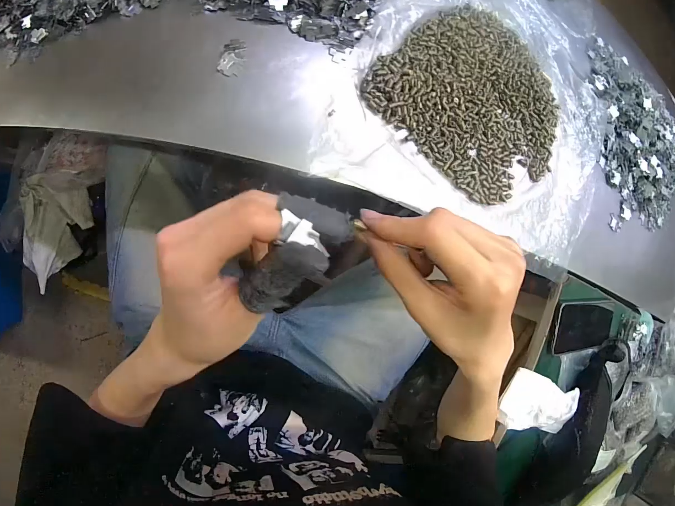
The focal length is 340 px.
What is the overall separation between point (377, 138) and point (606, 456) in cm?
72.1

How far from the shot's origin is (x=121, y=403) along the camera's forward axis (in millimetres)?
243

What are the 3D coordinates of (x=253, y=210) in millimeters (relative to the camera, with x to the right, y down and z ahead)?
(-39, -21, 156)

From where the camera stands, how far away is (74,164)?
486 mm

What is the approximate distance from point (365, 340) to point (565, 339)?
30.7 cm

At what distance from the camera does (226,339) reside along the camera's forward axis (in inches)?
7.37

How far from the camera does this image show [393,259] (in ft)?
0.68

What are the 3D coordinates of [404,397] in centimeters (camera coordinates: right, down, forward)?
(10.7, 22.8, 49.8)

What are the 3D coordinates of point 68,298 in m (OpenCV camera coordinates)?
(-0.950, 0.128, 0.910)

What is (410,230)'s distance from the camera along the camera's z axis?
0.18 metres

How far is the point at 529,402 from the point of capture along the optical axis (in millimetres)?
378

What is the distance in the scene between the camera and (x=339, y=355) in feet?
1.62

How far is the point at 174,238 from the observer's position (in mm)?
160

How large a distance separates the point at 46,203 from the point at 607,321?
1.01 m

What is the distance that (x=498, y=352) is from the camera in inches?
8.44
